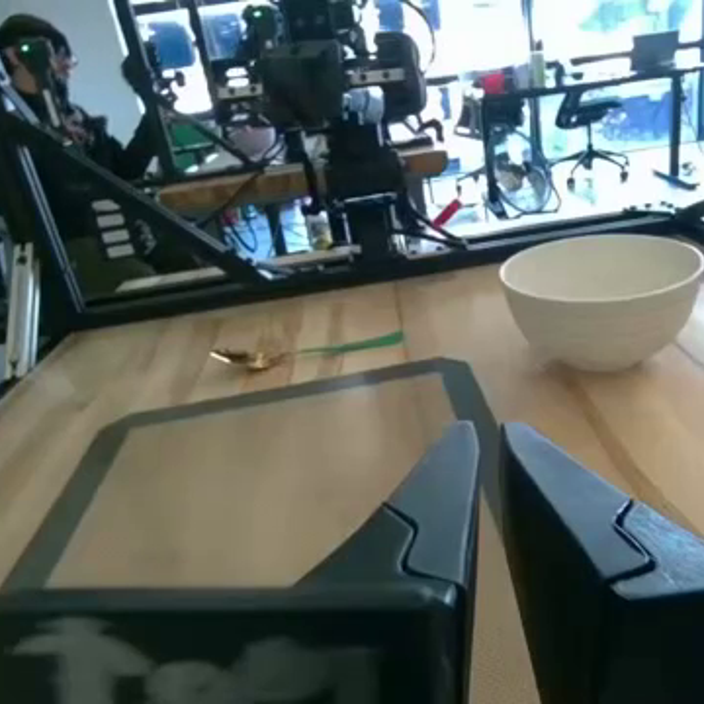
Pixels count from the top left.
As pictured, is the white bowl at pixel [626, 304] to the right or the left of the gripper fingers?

Right

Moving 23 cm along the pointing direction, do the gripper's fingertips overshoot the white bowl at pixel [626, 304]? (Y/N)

N

